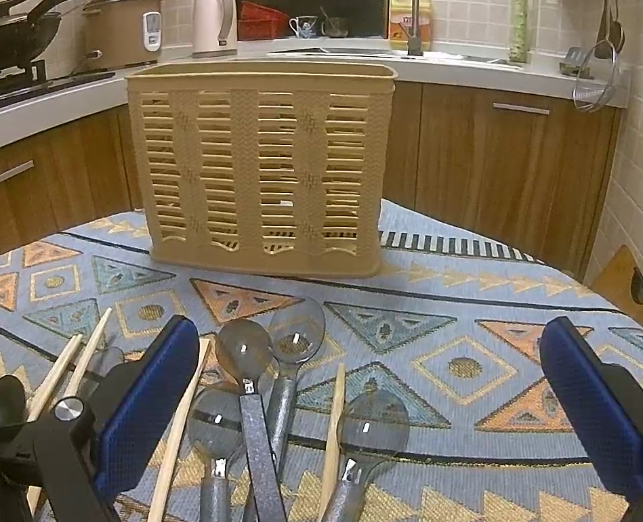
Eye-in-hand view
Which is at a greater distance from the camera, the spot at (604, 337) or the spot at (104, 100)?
spot at (104, 100)

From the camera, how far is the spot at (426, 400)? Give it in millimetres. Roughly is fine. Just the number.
212

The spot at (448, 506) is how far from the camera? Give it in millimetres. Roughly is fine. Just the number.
157

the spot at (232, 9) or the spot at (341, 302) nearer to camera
spot at (341, 302)

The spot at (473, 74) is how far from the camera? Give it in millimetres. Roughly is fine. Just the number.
864

